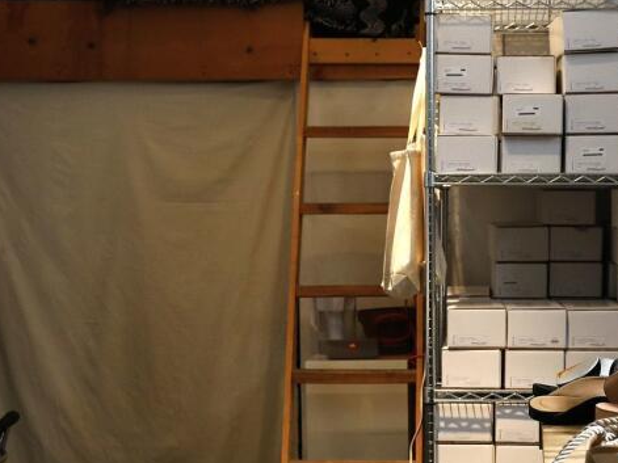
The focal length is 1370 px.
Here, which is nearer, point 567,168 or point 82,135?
point 567,168

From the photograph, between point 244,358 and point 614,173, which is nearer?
point 614,173

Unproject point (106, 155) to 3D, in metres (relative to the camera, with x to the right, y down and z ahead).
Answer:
(-0.73, -0.27, 5.10)

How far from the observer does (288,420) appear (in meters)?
4.29

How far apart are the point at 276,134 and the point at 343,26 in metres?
0.46

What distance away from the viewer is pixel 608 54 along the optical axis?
356 centimetres

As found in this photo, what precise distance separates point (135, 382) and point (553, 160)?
2.10 m

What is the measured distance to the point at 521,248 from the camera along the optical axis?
385 cm

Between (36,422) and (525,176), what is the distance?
2332mm

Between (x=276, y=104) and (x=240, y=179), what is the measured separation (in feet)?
0.98

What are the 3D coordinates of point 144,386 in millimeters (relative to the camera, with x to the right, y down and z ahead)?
(-593, 566, 5072)

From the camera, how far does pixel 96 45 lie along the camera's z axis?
5.01 meters

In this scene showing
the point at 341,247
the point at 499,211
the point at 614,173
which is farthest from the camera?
the point at 341,247

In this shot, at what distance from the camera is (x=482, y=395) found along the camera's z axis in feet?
11.9

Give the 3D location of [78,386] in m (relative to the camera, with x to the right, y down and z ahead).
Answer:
(-0.83, 0.57, 5.10)

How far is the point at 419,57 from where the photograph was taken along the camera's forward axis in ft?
15.6

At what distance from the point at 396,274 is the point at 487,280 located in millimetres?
394

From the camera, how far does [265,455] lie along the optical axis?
4.99 meters

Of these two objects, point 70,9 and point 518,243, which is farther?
point 70,9

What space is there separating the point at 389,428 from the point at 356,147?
3.32ft

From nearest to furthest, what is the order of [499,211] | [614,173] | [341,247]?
[614,173] < [499,211] < [341,247]

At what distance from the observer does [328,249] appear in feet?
16.2

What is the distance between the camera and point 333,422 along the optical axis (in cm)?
470
